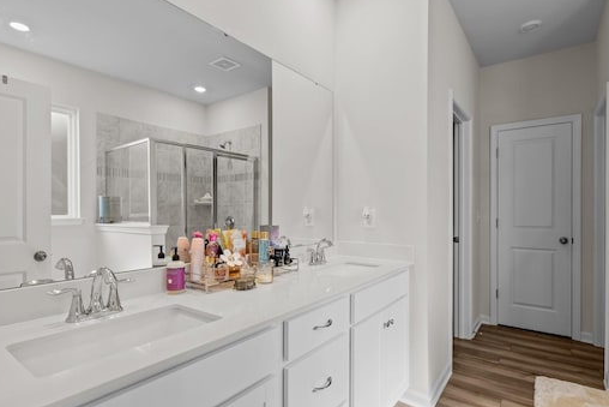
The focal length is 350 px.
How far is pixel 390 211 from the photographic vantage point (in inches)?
87.6

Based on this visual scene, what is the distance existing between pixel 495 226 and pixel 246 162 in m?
2.87

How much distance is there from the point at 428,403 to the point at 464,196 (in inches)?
72.6

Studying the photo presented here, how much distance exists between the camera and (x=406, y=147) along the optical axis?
217 cm

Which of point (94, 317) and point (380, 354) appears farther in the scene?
point (380, 354)

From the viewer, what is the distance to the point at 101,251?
4.11ft

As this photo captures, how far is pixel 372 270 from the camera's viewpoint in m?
1.88

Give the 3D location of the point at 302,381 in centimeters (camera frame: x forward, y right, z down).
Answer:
(120, -1, 62)

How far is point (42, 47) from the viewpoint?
1.14 meters

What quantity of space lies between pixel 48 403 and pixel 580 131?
158 inches

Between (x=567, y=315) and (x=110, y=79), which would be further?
(x=567, y=315)

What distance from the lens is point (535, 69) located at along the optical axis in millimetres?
3409

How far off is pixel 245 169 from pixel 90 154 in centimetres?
74

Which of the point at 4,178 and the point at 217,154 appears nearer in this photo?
the point at 4,178

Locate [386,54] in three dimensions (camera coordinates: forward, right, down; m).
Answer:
(2.28, 0.52, -0.94)

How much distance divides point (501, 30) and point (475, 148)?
1021 mm

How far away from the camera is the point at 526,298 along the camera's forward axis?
3.38 m

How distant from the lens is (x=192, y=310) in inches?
46.4

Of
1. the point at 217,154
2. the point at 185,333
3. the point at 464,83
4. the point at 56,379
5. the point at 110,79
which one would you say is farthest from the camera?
the point at 464,83

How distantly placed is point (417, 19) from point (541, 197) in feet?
7.32

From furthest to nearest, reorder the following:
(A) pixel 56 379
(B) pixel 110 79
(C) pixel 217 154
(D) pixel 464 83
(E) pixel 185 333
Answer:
(D) pixel 464 83
(C) pixel 217 154
(B) pixel 110 79
(E) pixel 185 333
(A) pixel 56 379

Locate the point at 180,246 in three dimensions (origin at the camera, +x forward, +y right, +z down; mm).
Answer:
(1512, -531, 189)

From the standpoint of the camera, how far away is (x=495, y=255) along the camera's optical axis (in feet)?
11.6
